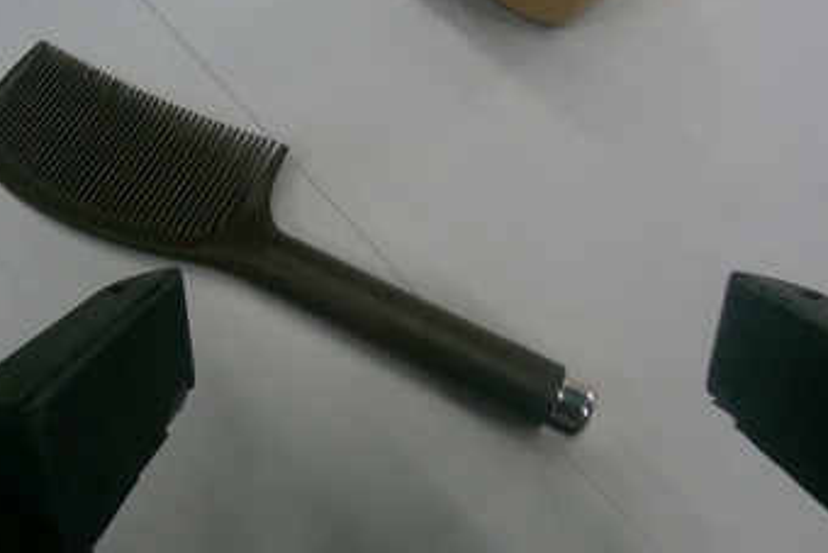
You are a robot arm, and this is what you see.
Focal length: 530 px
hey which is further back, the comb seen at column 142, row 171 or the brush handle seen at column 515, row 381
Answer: The comb.
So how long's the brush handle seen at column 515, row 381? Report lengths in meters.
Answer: Approximately 0.104m.
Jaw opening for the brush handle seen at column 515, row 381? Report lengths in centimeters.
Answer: Approximately 1.6cm.
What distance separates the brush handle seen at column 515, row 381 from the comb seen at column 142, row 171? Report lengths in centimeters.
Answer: Approximately 13.1cm.
